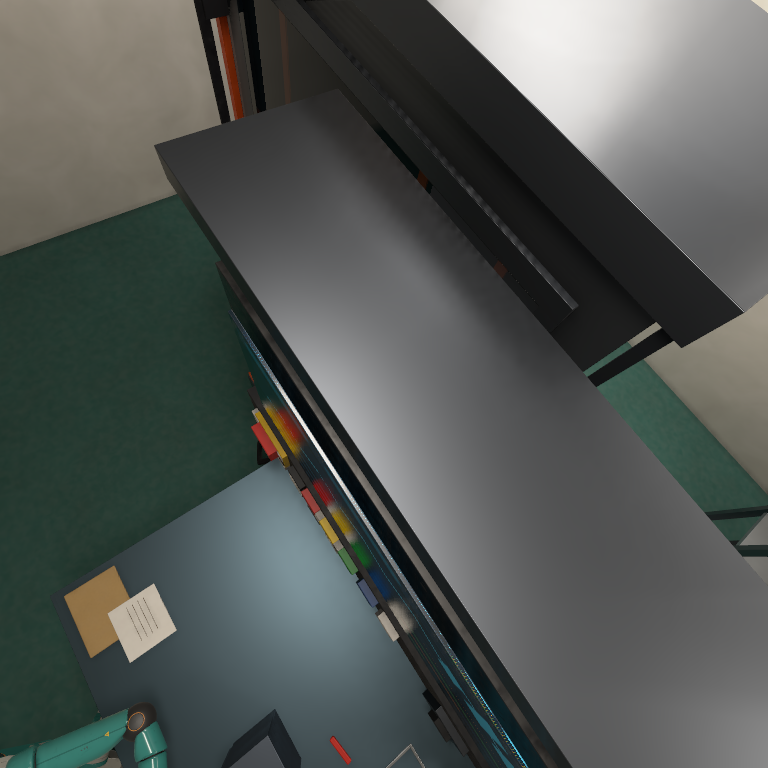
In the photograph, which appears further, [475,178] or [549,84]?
[475,178]

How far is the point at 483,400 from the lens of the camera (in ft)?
2.324

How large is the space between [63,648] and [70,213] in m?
2.644

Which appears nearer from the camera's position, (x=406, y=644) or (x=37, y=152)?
(x=406, y=644)

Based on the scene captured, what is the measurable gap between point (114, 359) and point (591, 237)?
2.824 meters

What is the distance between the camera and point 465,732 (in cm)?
126.7

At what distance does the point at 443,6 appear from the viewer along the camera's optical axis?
2.651 ft

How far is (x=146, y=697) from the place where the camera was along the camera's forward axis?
4.775 ft

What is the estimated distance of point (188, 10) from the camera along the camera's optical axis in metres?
2.327

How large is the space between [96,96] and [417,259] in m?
2.730

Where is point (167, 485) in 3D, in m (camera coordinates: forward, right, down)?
(2.438, -1.255, 0.588)

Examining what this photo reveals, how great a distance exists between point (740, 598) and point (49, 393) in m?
3.194

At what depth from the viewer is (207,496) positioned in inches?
96.35

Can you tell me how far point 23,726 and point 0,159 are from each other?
2939 millimetres

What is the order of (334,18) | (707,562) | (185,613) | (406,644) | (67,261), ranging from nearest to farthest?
(707,562) → (334,18) → (406,644) → (185,613) → (67,261)

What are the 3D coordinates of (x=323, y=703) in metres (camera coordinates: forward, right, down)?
(1.522, -0.219, 1.156)

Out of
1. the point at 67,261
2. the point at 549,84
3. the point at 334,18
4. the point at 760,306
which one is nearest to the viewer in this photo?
the point at 549,84

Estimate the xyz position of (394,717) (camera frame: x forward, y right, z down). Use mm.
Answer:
(1537, 38, 1219)

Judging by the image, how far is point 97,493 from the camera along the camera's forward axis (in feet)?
7.776

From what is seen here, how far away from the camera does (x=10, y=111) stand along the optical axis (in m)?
2.232

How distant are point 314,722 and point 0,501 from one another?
207.9 centimetres

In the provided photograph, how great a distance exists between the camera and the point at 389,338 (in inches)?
28.60
